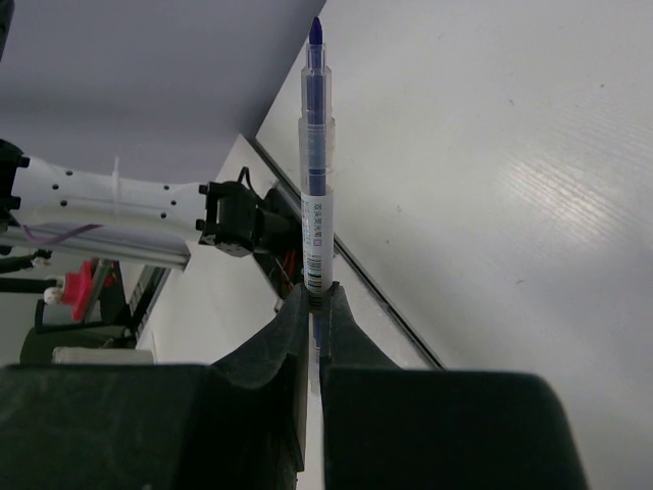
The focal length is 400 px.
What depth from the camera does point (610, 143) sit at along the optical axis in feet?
1.056

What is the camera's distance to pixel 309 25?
72.0 centimetres

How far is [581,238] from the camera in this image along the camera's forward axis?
1.064 ft

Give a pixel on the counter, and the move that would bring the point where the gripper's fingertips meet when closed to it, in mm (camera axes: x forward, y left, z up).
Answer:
(510, 204), offset (224, -170, 54)

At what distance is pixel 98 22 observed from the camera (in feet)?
1.899

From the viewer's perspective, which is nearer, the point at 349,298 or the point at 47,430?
the point at 47,430

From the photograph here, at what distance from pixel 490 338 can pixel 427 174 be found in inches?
7.47

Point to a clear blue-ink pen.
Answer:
(317, 153)

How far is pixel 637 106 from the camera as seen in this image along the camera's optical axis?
0.313 m

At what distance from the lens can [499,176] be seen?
15.23 inches

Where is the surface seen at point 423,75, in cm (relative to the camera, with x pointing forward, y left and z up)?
(48.1, -10.7, 20.2)

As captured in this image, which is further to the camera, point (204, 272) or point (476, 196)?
point (204, 272)

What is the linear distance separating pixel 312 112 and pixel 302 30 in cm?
69.9

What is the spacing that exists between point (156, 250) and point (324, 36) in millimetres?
525

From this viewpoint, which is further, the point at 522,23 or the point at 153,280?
the point at 153,280

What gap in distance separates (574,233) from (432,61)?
0.880 feet

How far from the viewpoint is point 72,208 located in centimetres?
43.3

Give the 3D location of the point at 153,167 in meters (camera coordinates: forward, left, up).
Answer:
(0.743, 0.339, 0.138)

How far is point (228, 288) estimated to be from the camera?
0.715 meters
